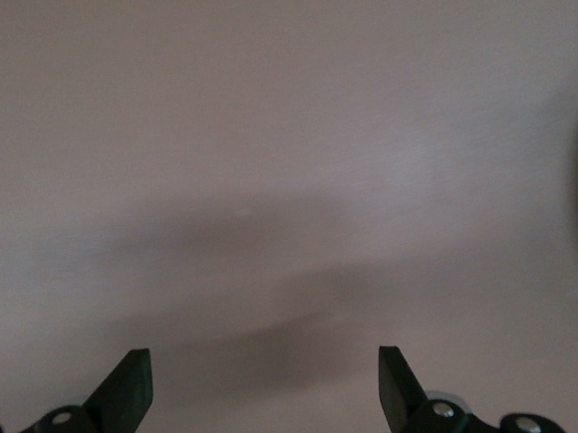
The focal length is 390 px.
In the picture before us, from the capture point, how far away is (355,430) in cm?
22.1

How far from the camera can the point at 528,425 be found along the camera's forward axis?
0.307 feet

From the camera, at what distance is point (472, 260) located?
21.5 cm

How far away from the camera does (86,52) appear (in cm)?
22.0

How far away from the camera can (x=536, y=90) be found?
0.210 metres

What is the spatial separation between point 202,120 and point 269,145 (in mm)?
41

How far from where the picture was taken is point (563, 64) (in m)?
0.209

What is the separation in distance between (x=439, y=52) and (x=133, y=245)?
205 mm

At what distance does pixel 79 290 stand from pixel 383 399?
0.592 ft

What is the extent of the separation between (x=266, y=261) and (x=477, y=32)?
0.174m

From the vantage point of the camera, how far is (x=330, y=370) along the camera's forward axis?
22.1 centimetres

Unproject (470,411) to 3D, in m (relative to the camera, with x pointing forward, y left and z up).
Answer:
(0.217, -0.103, -0.111)

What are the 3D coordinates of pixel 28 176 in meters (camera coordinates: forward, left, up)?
(0.224, 0.153, 0.023)

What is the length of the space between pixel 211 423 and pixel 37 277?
0.134 metres

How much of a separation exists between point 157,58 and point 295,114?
8.5cm

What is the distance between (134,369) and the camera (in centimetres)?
13.2

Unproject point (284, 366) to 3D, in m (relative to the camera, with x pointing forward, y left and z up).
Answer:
(0.222, 0.003, -0.087)

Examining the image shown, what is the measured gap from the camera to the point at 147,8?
21.8 centimetres
